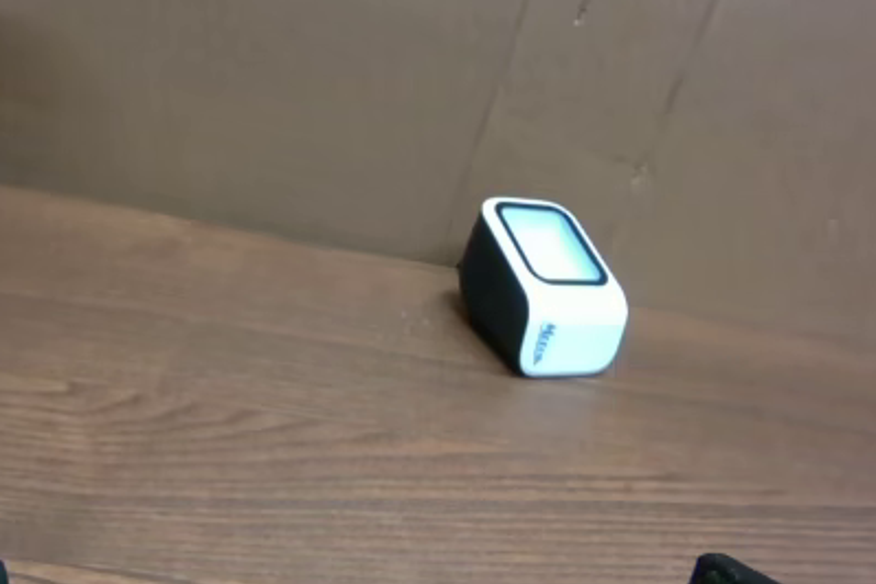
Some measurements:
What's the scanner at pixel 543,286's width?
Something like 116mm.
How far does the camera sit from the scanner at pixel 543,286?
Around 485mm.
